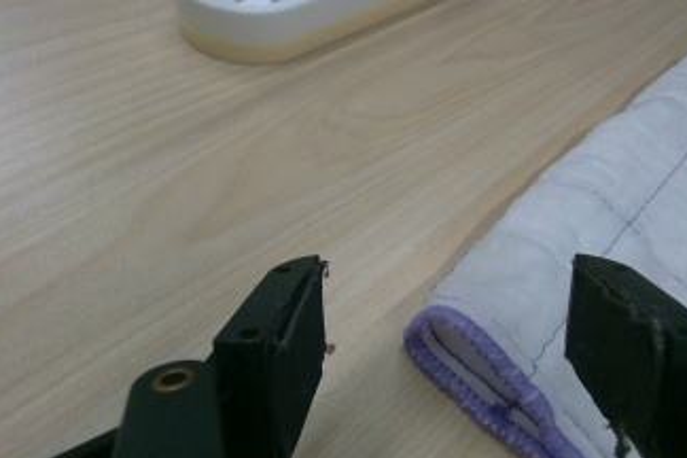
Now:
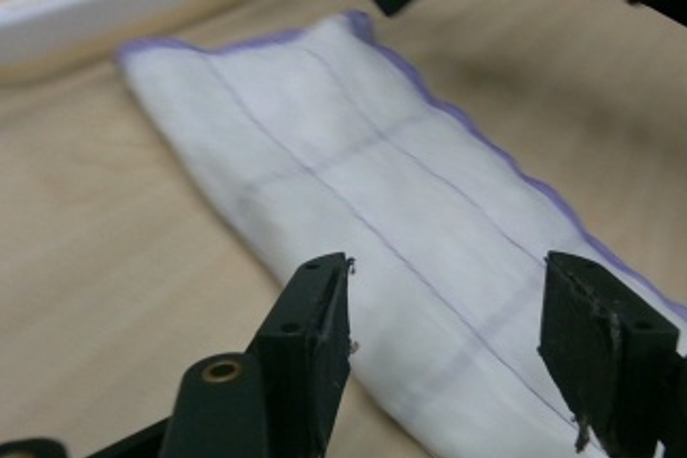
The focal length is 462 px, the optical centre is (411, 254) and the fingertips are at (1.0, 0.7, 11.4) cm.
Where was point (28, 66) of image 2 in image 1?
[288, 46]
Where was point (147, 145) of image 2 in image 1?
[386, 117]
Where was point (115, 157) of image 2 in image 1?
[357, 126]
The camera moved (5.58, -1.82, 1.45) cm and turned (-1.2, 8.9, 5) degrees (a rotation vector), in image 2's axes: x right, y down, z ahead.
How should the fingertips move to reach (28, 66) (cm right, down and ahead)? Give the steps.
In image 1: (288, 46)
Lens distortion: small
Without the rotation = (288, 46) rotated by (1.2, -8.9, -5) degrees = (186, 37)
Shift in x = 186 - 28 = 158 px
Pixels from centre = 186 - 411 = -225 px
Depth = (focal length * move right - pixels from centre * move ahead) / shift = (462 * 5.58 - (-225) * 1.45) / 158 = (2577.96 - (-326.25)) / 158 = 2904.21 / 158 = 18.4 cm
Right of the camera: about -15.4 cm
Down from the camera: about -7.6 cm
From the fingertips = (right, down, depth) - fingertips = (-15.4, -7.6, 18.4) - (1.0, 0.7, 11.4) = (-16.4, -8.3, 7.0) cm
Between the fingers? no
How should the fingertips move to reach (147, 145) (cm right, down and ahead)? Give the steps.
In image 1: (386, 117)
Lens distortion: small
Without the rotation = (386, 117) rotated by (1.2, -8.9, -5) degrees = (300, 109)
Shift in x = 300 - 147 = 153 px
Pixels from centre = 300 - 411 = -111 px
Depth = (focal length * move right - pixels from centre * move ahead) / shift = (462 * 5.58 - (-111) * 1.45) / 153 = (2577.96 - (-160.95)) / 153 = 2738.91 / 153 = 17.9 cm
Right of the camera = (x - centre x) * depth / focal length = (147 - 411) * 17.9 / 462 = -10.2 cm
Down from the camera = (y - centre y) * depth / focal length = (145 - 254) * 17.9 / 462 = -4.2 cm
From the fingertips = (right, down, depth) - fingertips = (-10.2, -4.2, 17.9) - (1.0, 0.7, 11.4) = (-11.2, -4.9, 6.5) cm
Between the fingers? no
